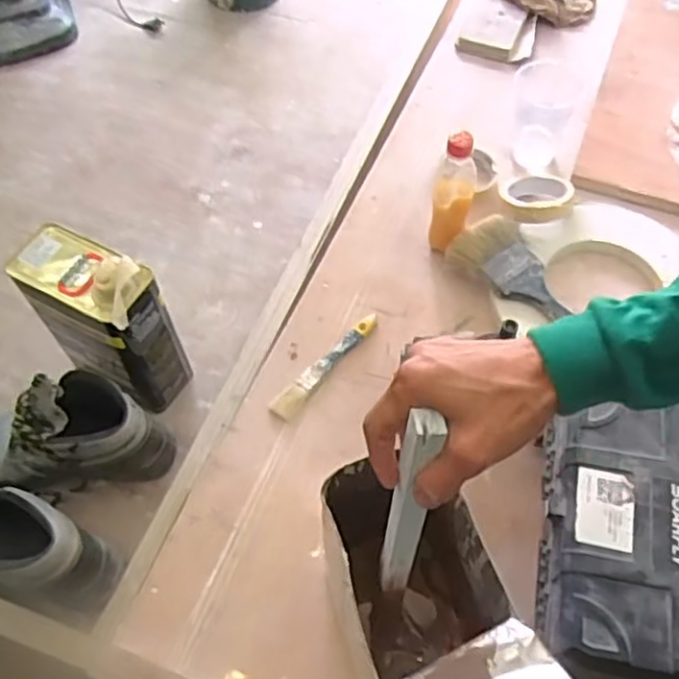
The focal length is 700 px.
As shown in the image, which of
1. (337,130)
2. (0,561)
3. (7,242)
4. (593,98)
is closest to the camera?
(0,561)

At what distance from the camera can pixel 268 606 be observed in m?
0.696

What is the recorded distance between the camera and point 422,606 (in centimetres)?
70.1

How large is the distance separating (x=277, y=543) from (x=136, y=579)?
0.228m

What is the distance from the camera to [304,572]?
714mm

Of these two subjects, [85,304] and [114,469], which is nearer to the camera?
[85,304]

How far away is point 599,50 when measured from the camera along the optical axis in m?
1.165

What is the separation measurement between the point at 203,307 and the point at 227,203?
218 millimetres

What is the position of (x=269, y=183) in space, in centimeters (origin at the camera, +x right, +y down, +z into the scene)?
(-12.2, -27.2, 124.0)

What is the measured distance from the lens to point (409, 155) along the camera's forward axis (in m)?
1.012

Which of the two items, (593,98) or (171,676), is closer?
(171,676)

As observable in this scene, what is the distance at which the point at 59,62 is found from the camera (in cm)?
143.6

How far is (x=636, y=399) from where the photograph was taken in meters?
0.385

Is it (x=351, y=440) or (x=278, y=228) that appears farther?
(x=278, y=228)

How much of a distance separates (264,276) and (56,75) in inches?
26.60

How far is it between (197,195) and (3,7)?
23.26 inches

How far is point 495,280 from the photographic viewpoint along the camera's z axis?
2.838 feet

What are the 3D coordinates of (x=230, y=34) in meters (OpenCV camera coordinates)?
(-0.223, -0.625, 1.462)

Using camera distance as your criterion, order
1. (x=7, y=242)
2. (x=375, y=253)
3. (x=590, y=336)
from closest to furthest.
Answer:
1. (x=590, y=336)
2. (x=375, y=253)
3. (x=7, y=242)

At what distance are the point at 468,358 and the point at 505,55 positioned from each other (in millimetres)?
889

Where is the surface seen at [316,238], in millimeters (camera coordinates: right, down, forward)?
(-36, -161, 1124)

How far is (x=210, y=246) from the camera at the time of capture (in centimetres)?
118.8

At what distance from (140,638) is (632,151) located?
898 millimetres
